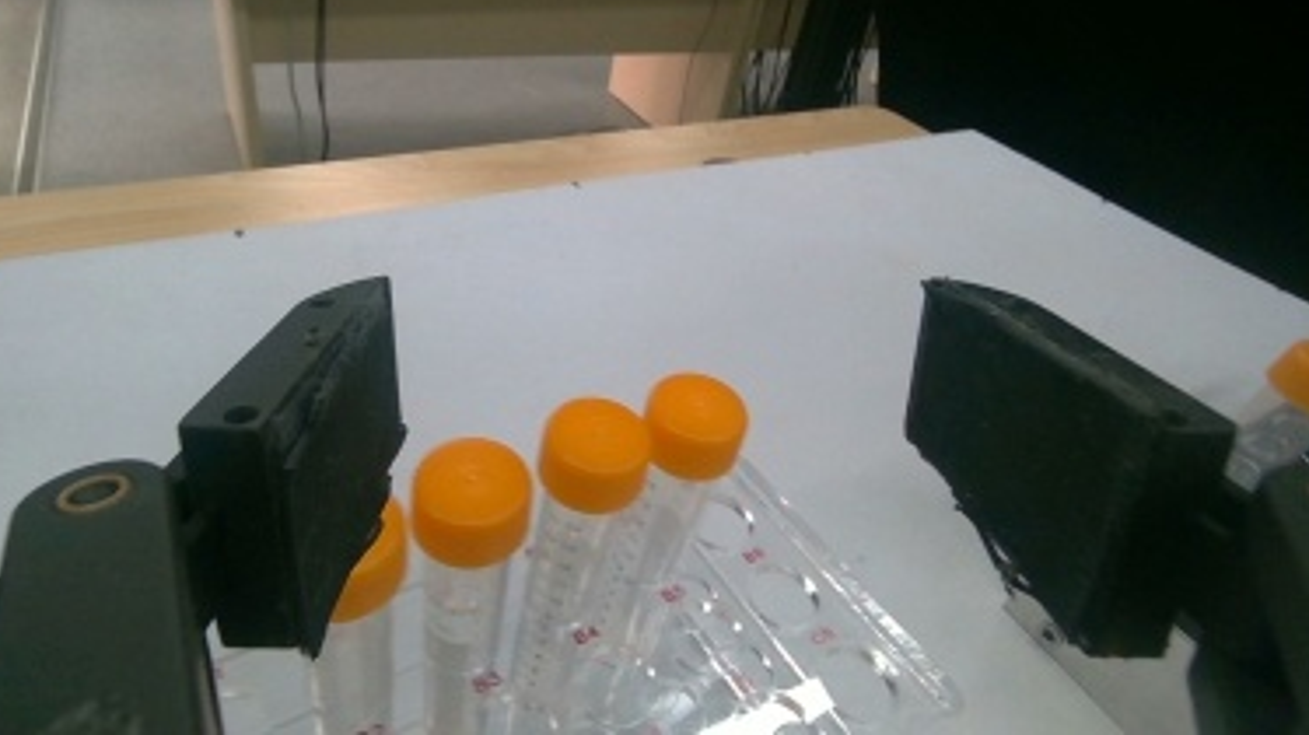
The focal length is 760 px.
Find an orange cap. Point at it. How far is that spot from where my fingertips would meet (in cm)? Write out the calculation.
Where the fingertips would meet: at (644, 328), depth: about 11.2 cm
Orange cap: at (470, 481), depth: about 13.0 cm
Forward = object depth - fingertip depth = 13.0 - 11.2 = 1.8 cm
Right of the fingertips: about -2.8 cm
Down from the fingertips: about 2.7 cm
Distance = sqrt(forward^2 + right^2 + down^2) = sqrt(1.8^2 + (-2.8)^2 + 2.7^2) = 4.3 cm
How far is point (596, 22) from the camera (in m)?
1.682
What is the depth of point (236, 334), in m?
0.328
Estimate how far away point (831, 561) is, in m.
0.187
